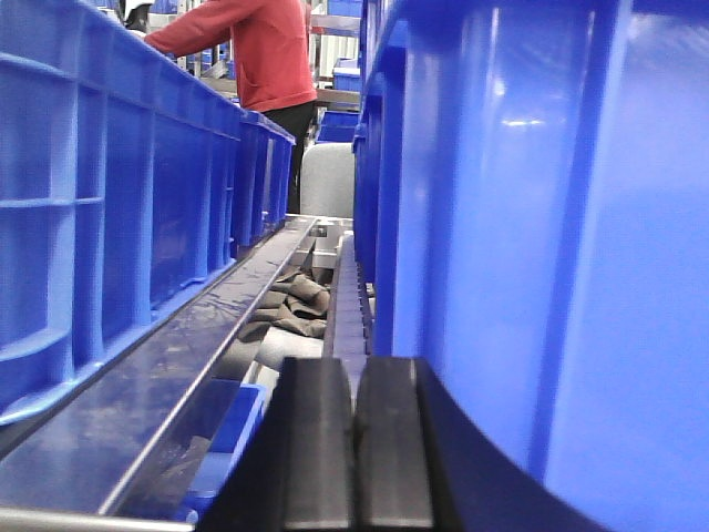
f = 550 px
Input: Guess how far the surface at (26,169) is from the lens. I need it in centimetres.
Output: 20.8 cm
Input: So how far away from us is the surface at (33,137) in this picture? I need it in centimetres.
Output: 21.1 cm
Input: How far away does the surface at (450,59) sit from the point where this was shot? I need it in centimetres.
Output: 17.3 cm
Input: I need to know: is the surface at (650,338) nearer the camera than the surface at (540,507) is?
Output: nope
